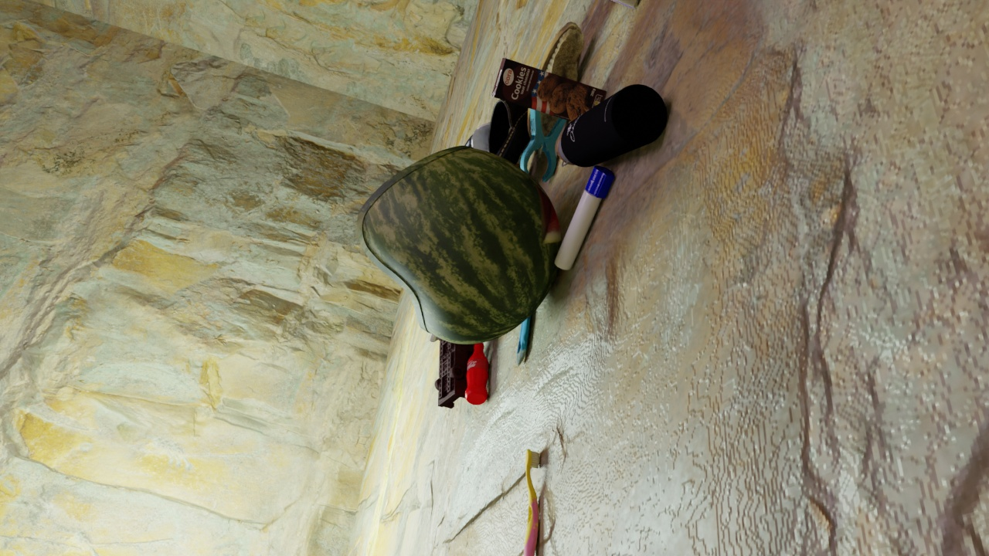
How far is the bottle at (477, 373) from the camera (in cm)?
118.0
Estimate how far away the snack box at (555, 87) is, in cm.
94.1
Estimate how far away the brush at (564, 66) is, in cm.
110.2
